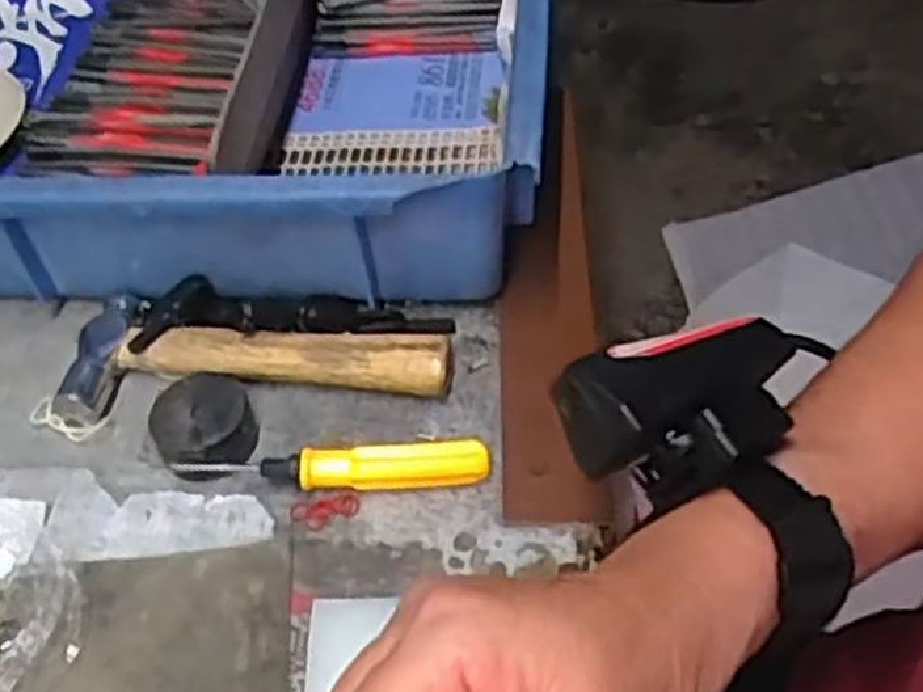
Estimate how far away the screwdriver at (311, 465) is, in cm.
38.3
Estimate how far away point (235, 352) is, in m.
0.413
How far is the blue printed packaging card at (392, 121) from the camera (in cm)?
54.5
